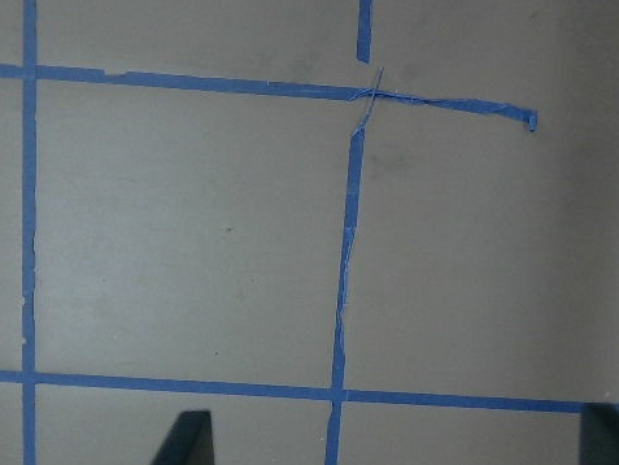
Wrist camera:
Q1. How far off is the surface at (11, 52) from whoever took this picture? Report lengths in cm.
A1. 44.8

Q2. Straight-line distance, the surface at (11, 52) to the surface at (334, 21)? Report lengths in cm.
A2. 23.8

Q3. Say how far the surface at (351, 402) is from the surface at (508, 95). Report lengths in cm.
A3. 27.0

Q4. For the log: distance between the surface at (266, 257) and the surface at (248, 220)? Report lengths in cm.
A4. 3.3

Q5. Need depth of the surface at (20, 414) from the camera. Report lengths in cm.
A5. 50.2

Q6. Checking: how far is the surface at (351, 402) from my camera right now? Report lengths in cm.
A6. 49.1

Q7. What's the distance to the surface at (266, 257) from the camera position? Report lengths in cm.
A7. 47.1

Q8. Work out how far the surface at (508, 95) is from the camera's viewpoint. Report lengths in cm.
A8. 44.1

